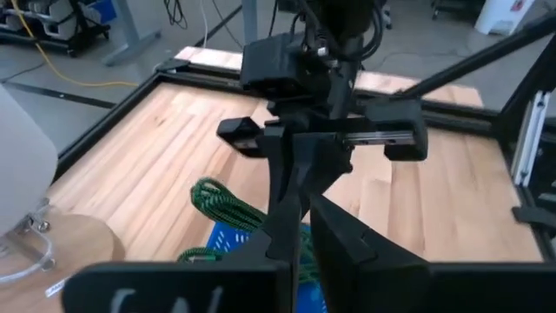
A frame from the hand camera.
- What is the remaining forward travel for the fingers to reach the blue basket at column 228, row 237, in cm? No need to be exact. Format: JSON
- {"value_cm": 20}
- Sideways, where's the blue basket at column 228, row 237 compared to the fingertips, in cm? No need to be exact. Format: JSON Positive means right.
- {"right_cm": -7}
